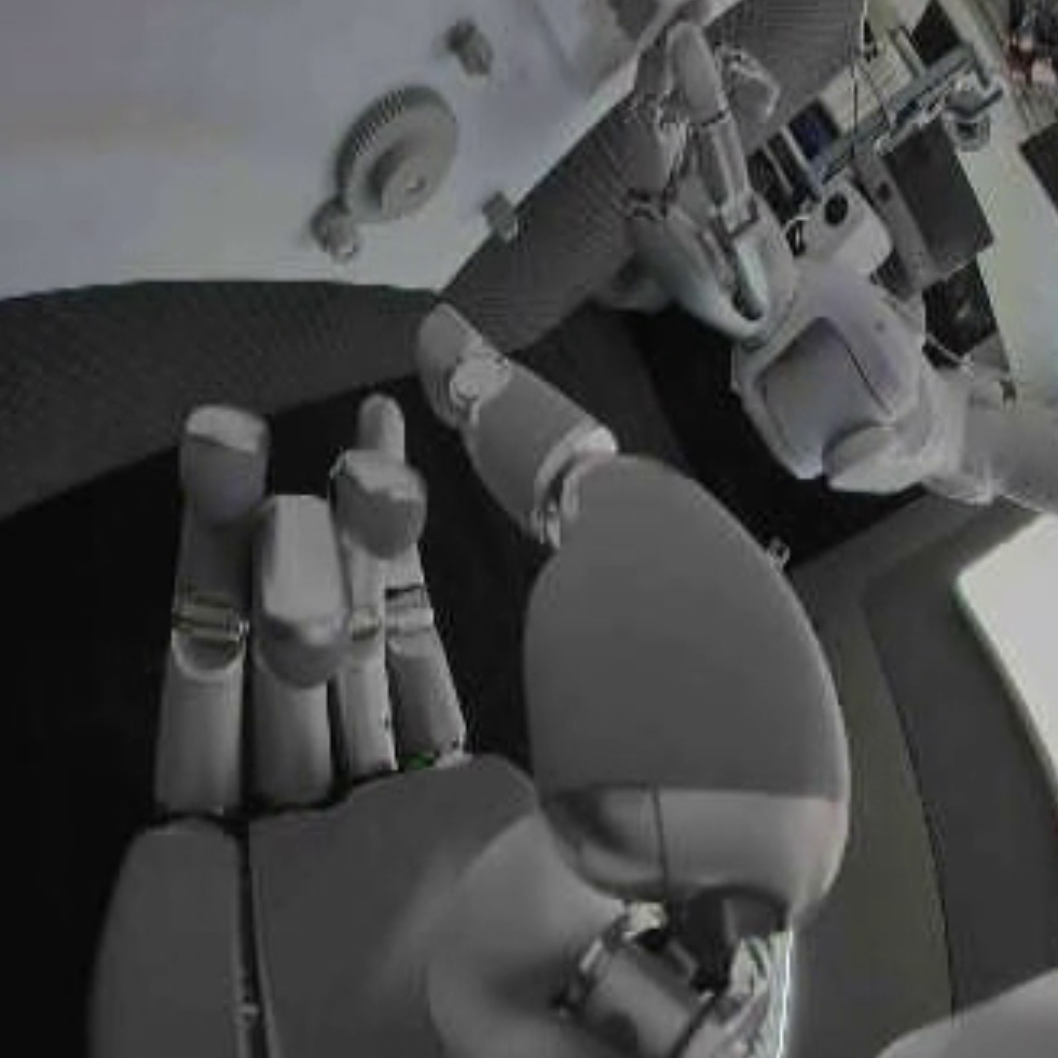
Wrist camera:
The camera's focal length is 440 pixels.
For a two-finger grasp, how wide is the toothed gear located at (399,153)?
around 5.7cm
